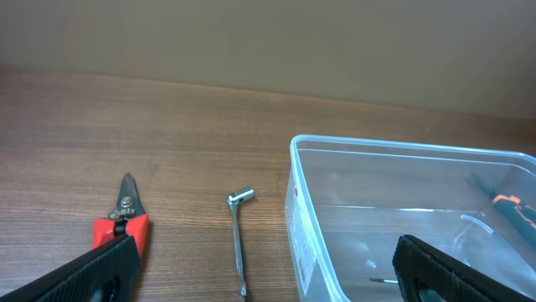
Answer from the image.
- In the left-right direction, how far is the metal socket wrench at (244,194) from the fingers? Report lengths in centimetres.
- 2.8 cm left
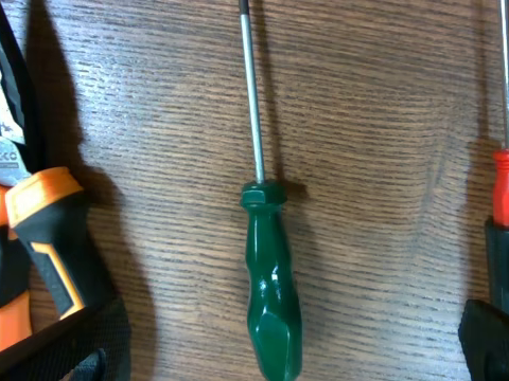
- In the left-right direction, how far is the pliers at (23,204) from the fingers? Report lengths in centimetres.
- 8.6 cm left
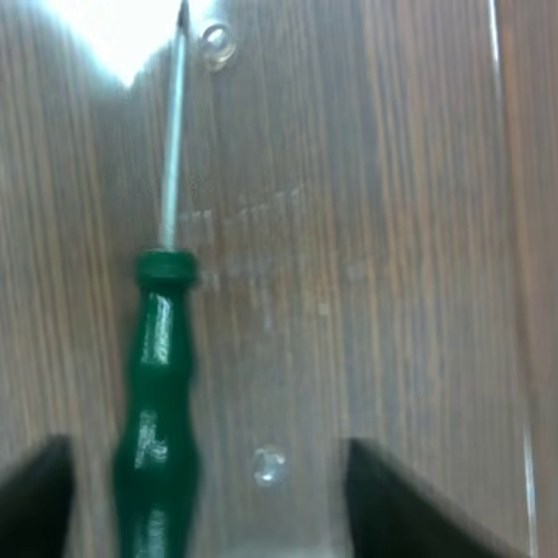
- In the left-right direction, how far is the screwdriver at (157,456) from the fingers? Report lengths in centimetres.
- 1.3 cm left
